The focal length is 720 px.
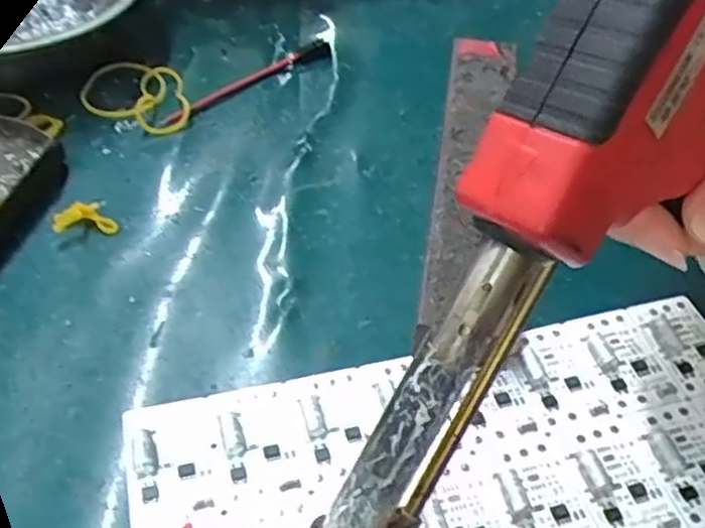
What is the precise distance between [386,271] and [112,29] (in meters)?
0.189

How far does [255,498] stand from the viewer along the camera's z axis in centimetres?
20.7

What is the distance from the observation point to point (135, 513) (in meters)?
0.202

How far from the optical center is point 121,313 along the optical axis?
0.838 ft

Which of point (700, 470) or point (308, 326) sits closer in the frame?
point (700, 470)

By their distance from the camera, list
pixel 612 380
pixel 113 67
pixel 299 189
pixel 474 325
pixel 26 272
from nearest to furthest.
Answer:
pixel 474 325, pixel 612 380, pixel 26 272, pixel 299 189, pixel 113 67

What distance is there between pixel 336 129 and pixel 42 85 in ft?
0.469

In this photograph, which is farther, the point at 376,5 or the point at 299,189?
the point at 376,5

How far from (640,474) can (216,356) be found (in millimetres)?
140

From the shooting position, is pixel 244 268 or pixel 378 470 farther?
pixel 244 268

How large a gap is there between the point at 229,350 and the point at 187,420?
0.031m

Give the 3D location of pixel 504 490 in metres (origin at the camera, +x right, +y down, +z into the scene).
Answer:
(0.044, 0.066, 0.208)

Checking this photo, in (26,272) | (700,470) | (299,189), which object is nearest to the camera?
(700,470)

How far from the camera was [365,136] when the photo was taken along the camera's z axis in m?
0.334

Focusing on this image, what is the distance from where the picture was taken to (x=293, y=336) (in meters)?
0.250

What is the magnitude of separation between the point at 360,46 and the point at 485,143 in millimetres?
256

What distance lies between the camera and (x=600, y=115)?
0.459 feet

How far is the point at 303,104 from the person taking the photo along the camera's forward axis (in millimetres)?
350

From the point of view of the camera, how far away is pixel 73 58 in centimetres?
33.6

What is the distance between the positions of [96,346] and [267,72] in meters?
0.180

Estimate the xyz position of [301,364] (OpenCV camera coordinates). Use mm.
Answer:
(-17, 34, 242)

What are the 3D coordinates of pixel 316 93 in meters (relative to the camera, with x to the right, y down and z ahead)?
(-0.018, -0.085, 0.357)

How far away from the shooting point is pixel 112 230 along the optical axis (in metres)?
0.286
